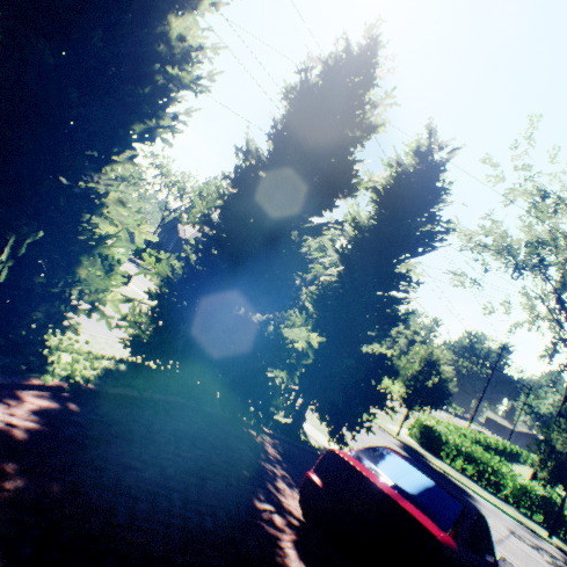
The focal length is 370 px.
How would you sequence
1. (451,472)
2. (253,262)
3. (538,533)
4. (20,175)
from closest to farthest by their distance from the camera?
(20,175)
(253,262)
(538,533)
(451,472)

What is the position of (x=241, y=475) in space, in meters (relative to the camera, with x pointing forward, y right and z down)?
(5.90, -0.65, 2.89)

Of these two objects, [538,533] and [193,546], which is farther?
[538,533]

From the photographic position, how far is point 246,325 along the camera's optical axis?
9574mm

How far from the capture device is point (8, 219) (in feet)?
13.8

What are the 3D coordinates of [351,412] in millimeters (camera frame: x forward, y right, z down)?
(11993, 2061, 3884)

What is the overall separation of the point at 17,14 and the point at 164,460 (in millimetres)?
5992

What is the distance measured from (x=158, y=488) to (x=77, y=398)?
1730mm

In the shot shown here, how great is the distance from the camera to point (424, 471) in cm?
577

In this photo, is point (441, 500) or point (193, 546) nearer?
point (193, 546)

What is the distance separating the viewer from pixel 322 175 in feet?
27.4

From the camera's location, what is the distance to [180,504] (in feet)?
13.5

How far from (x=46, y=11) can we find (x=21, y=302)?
3.95 metres

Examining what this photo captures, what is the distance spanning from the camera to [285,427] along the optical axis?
12.5 metres

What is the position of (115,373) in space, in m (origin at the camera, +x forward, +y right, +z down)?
(6.57, -2.99, 1.58)

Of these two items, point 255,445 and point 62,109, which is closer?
point 62,109

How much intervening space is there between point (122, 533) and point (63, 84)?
488cm

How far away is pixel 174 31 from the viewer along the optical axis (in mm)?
4624

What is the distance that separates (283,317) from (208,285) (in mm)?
2493

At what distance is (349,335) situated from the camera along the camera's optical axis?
41.7ft

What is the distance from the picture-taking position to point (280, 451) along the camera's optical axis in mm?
9287

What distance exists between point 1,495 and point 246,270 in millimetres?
5847

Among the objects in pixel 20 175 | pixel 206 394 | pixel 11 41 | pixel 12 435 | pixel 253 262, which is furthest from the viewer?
pixel 206 394
